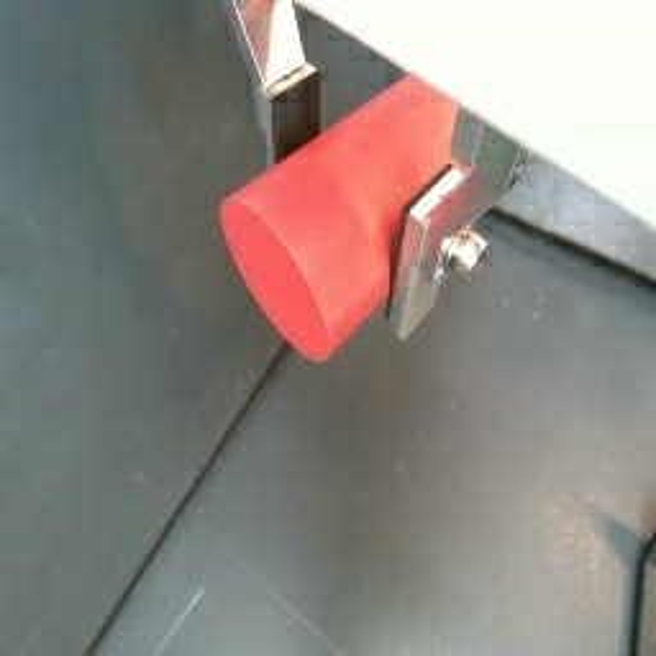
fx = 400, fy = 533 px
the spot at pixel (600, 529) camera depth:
0.205 meters
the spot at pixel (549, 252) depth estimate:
0.294 meters
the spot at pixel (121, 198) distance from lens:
0.196 meters
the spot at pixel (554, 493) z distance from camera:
0.214 meters
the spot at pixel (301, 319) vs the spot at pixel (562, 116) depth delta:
0.073 meters
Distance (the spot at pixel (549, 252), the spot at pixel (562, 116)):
0.269 meters
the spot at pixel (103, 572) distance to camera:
0.183 meters
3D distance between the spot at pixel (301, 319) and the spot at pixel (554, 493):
0.169 meters
